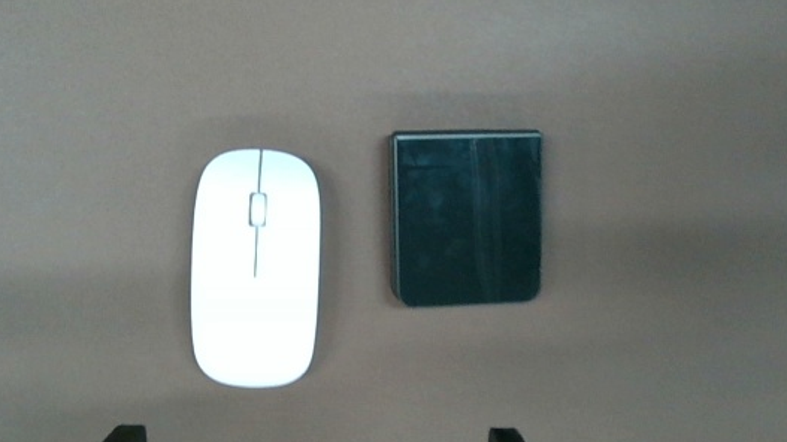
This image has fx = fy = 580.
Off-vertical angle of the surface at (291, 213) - 83 deg
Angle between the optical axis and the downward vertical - 10 deg
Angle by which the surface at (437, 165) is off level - 0 deg
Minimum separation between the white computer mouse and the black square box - 0.035m
